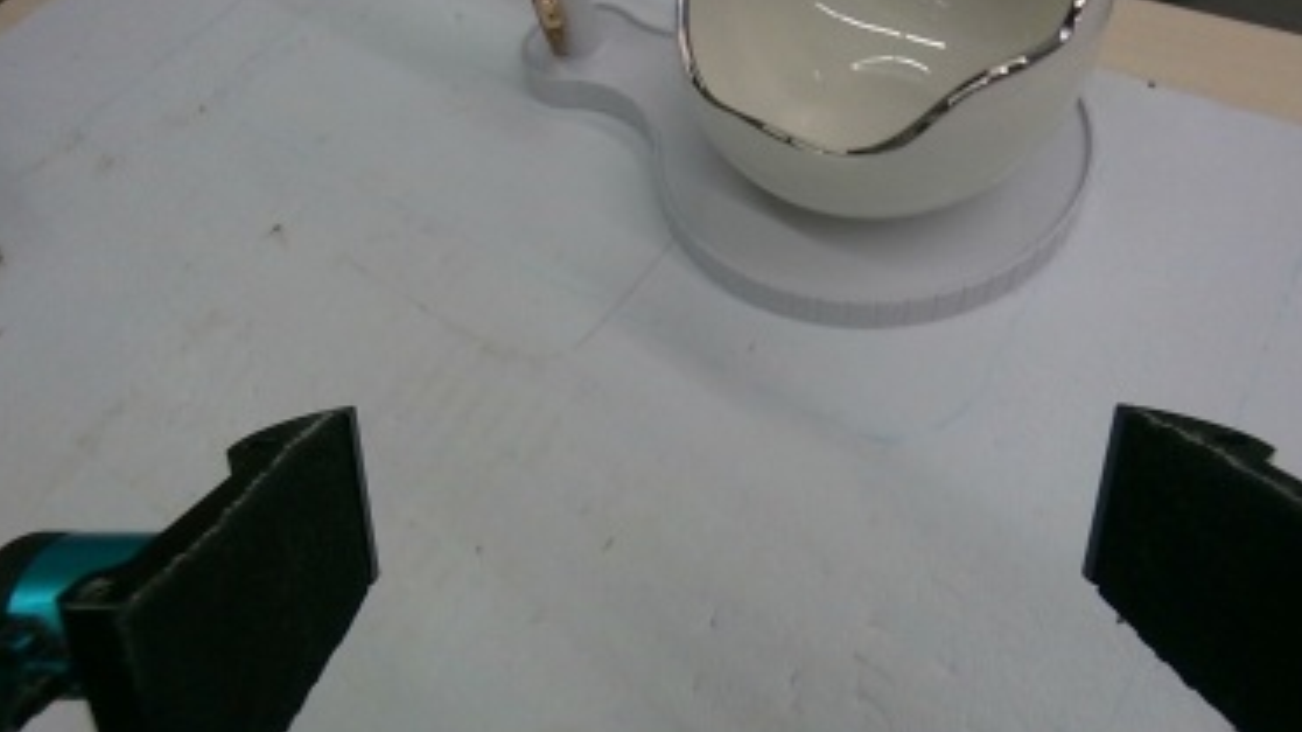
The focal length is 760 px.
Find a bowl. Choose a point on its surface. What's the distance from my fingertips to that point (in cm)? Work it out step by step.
Where the fingertips would meet: pixel (707, 449), depth ≈ 11.2 cm
Bowl: pixel (880, 92), depth ≈ 29.7 cm
Ahead = object depth - fingertip depth = 29.7 - 11.2 = 18.5 cm
Right of the fingertips ≈ 8.3 cm
Down from the fingertips ≈ -12.9 cm
Straight-line distance = √(ahead² + right² + down²) = √(18.5² + 8.3² + (-12.9)²) = 24.0 cm
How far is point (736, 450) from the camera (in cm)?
26.0
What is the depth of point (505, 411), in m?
0.28
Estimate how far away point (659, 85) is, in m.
0.33
